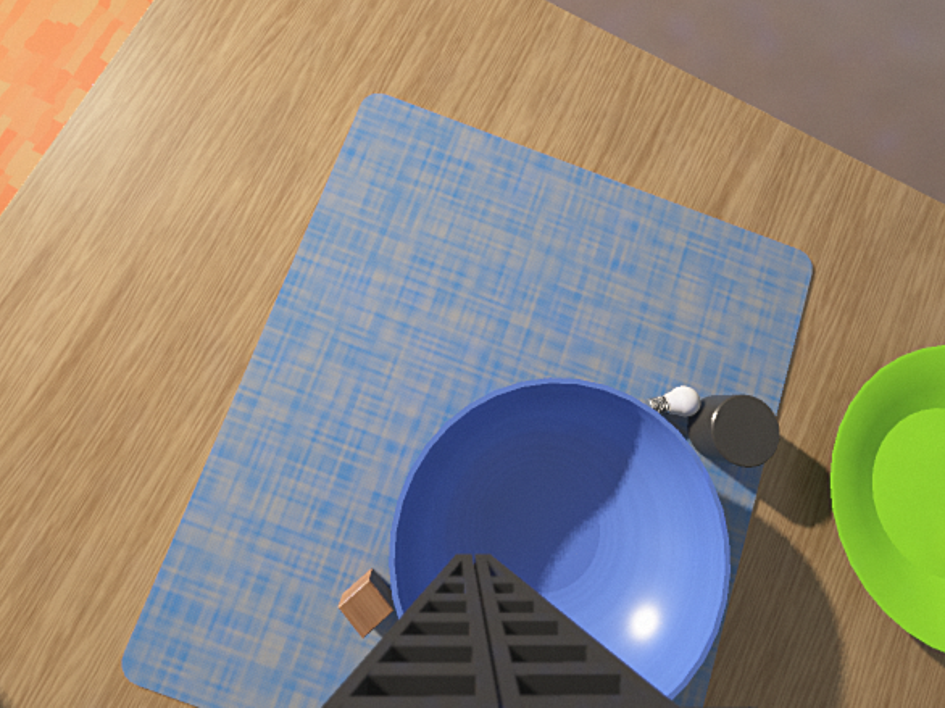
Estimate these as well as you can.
Q1. Please find the distance between the bulb at pixel (676, 402) and the gripper's fingertips. (Unit: cm)
A1. Looks like 24.8 cm.

Q2. Right or left: which way to slide the gripper toward the cylinder at pixel (734, 429)?
A2. Going by the photo, right.

Q3. Before grasping the block at pixel (366, 603), what lateral and vertical alignment move is needed (cm)?
A3. It needs 5.0 cm to the left and 10.8 cm down.

Q4. For pointing straight at point (628, 270), is the needed shift up or down in the camera frame?
A4. Up, in the image.

Q5. quick check: the bowl at pixel (576, 518) left or right of the tool tip
A5. My answer: right.

Q6. Lateral offset direction of point (482, 497) relative to the TCP: left or right?
A6. For point (482, 497), it's right.

Q7. Tell me how much farther the gripper must advance to line up with the block at pixel (366, 603). (Unit: cm)
A7. Still 16.4 cm.

